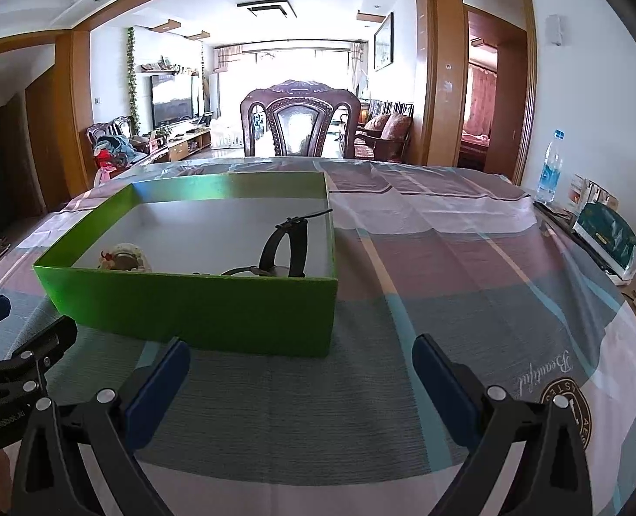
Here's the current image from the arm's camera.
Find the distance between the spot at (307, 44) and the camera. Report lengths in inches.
Approximately 167.7 in.

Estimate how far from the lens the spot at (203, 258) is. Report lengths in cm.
Approximately 27.7 cm.

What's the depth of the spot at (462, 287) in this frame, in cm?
Approximately 25.5 cm.

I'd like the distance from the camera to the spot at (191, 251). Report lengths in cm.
Approximately 28.6 cm.

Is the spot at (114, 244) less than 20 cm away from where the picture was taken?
Nope.

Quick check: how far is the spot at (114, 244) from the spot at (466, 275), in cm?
Approximately 43.2 cm.

